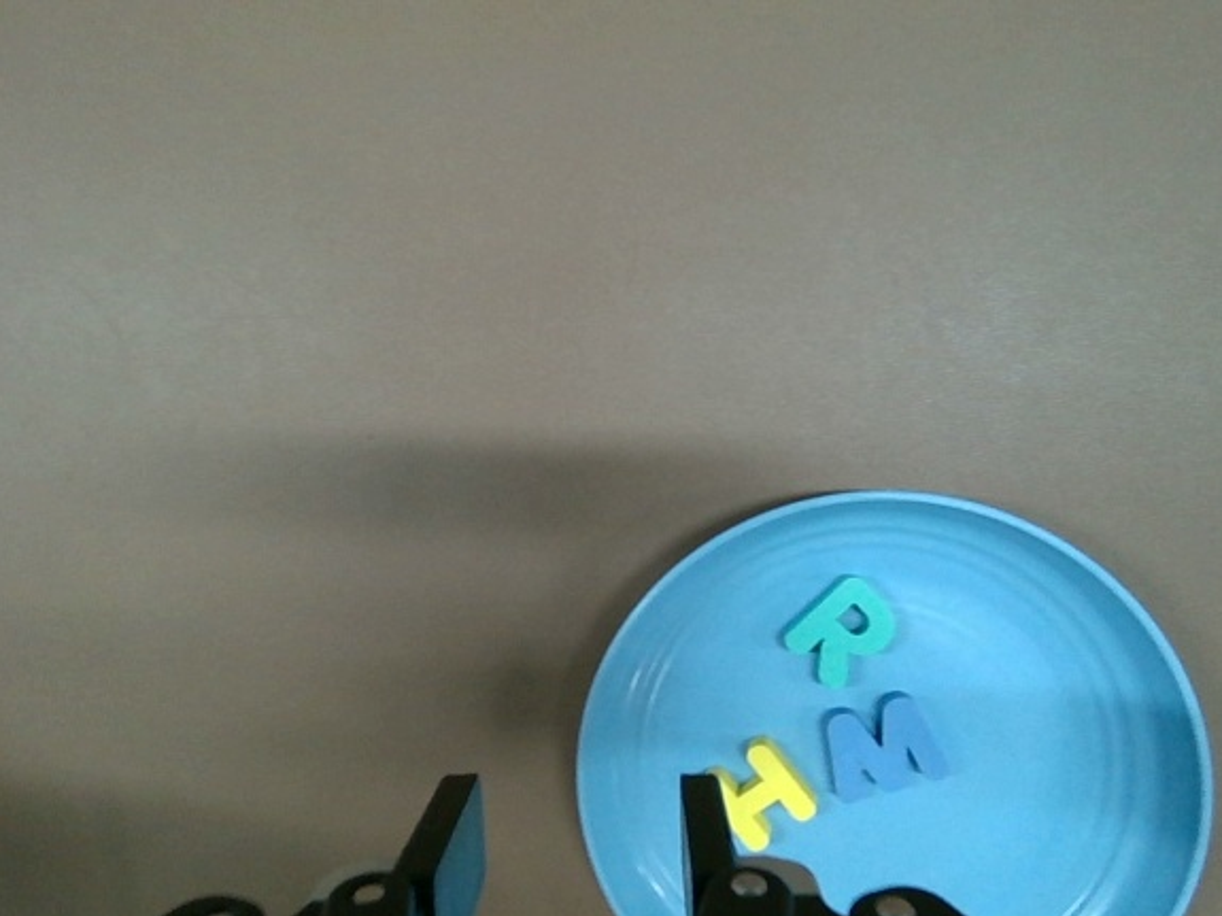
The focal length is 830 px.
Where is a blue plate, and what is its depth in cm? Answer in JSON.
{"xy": [1061, 829], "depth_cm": 27.2}
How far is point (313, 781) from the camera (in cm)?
32.1
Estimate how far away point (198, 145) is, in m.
0.296
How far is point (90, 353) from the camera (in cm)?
31.3
